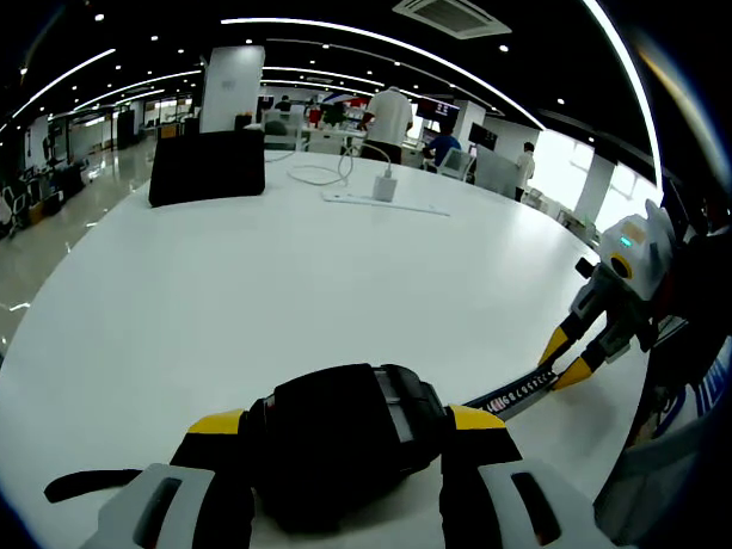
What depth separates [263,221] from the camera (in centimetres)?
34.2

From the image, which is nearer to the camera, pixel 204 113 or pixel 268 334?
pixel 268 334

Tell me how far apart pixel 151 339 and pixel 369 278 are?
0.745 ft

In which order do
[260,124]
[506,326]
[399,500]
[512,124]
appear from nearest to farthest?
[399,500] < [506,326] < [260,124] < [512,124]

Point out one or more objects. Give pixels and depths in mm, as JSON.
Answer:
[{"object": "tape measure case", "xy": [337, 452], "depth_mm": 59}]

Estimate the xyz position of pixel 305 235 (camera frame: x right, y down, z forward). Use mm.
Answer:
(-81, -52, 331)

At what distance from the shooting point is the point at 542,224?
3.223ft

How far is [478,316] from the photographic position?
26.7 centimetres

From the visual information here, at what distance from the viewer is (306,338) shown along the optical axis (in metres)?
0.193

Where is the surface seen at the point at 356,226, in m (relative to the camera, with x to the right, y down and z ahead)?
(-0.015, -0.075, 0.389)

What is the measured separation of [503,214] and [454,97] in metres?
6.828

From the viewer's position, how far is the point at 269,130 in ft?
7.836

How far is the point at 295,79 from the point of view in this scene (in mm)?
4996

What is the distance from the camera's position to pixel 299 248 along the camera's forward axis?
0.983 ft

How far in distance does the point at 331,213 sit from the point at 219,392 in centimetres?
33.7

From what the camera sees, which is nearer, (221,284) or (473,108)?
(221,284)

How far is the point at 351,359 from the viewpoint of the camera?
0.186 meters

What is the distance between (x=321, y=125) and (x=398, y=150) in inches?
43.77
